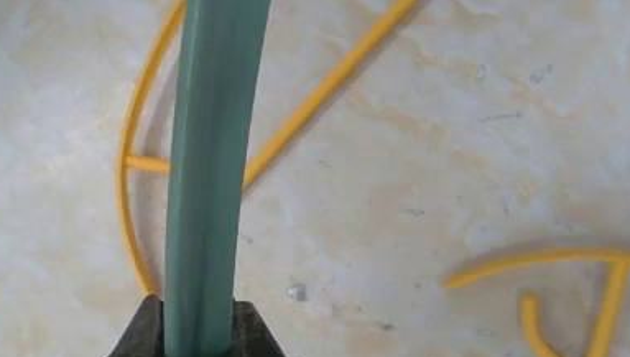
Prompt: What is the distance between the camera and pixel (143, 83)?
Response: The depth at pixel (143, 83) is 0.341 m.

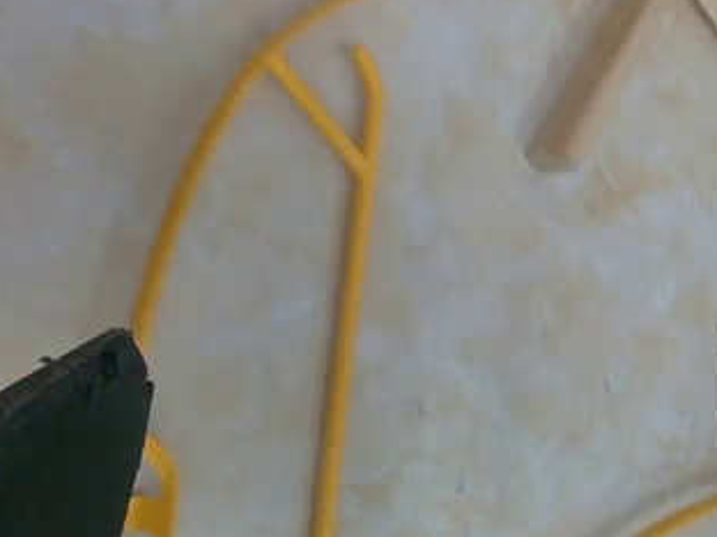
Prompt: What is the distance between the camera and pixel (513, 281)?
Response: The depth at pixel (513, 281) is 0.418 m.

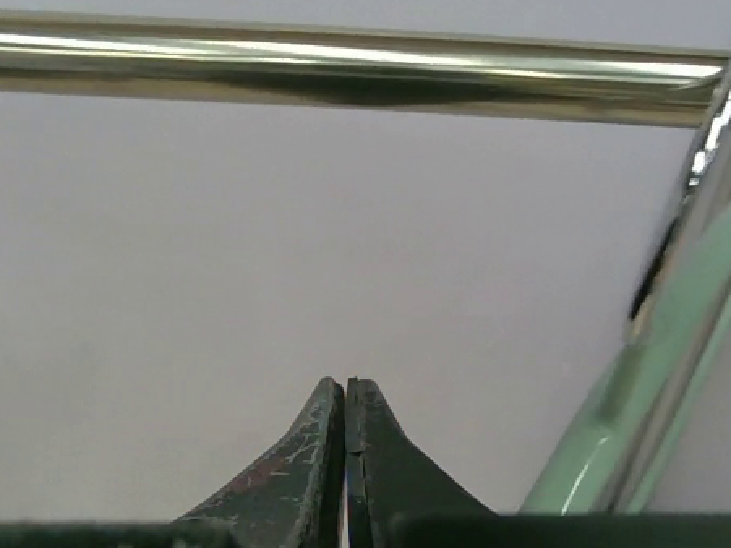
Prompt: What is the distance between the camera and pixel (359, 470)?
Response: The depth at pixel (359, 470) is 0.093 m.

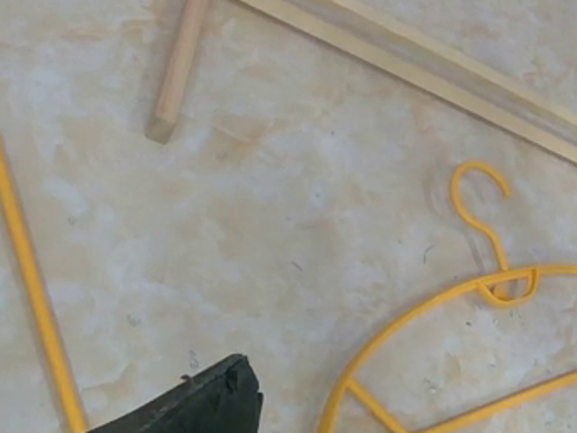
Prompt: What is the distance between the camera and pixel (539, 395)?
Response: The depth at pixel (539, 395) is 0.501 m.

